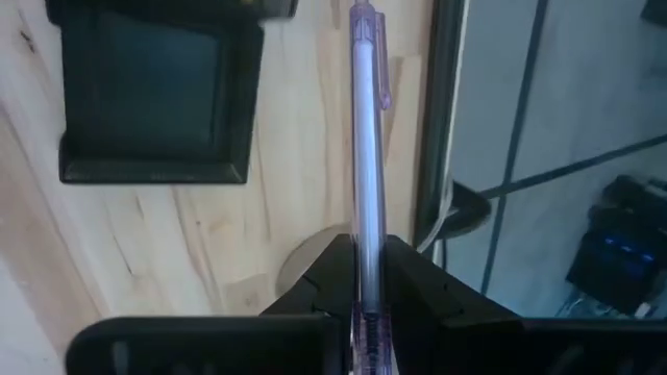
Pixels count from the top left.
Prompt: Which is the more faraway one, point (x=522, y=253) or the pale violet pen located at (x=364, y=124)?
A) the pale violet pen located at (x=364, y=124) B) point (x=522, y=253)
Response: B) point (x=522, y=253)

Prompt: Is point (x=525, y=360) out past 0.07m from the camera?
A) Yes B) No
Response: B) No

